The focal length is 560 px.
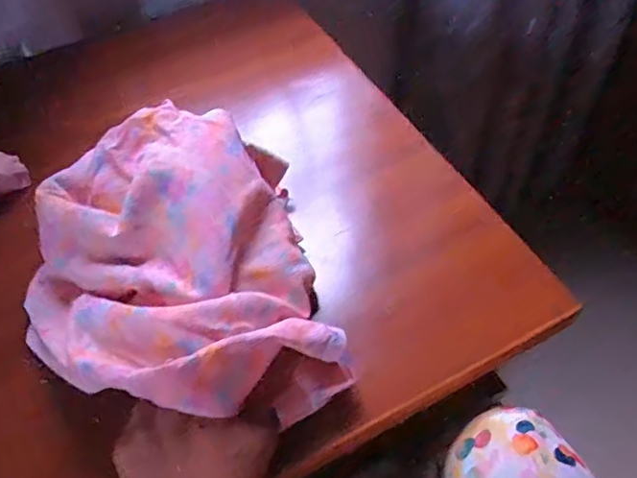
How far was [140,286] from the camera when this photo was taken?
369 millimetres

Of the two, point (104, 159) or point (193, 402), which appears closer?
point (193, 402)

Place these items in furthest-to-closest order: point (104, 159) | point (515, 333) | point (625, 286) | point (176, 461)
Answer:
1. point (515, 333)
2. point (104, 159)
3. point (625, 286)
4. point (176, 461)

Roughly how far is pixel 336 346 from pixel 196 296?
0.314 ft

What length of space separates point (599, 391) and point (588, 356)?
30 millimetres

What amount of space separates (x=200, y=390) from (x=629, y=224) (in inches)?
10.50

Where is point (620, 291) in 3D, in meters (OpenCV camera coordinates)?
(0.201, 0.035, 0.372)

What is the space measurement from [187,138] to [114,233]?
3.35 inches

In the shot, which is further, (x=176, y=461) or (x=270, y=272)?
(x=270, y=272)

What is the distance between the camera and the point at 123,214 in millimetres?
387

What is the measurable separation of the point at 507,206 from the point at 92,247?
12.18 inches

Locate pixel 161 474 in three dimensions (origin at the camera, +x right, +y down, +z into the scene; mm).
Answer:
(-86, 129, 307)

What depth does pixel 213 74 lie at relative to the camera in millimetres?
704

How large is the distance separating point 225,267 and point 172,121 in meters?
0.128

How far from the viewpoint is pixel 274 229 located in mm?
398

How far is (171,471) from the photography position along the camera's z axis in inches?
12.05

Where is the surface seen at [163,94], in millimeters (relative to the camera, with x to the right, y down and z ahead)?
(-199, -185, 715)

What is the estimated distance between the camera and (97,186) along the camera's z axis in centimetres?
41.3

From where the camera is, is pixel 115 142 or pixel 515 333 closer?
pixel 115 142

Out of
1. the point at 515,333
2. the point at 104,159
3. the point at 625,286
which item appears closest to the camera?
the point at 625,286

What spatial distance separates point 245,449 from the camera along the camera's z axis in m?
0.327

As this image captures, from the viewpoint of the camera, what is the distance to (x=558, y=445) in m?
0.354

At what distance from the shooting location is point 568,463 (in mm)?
348
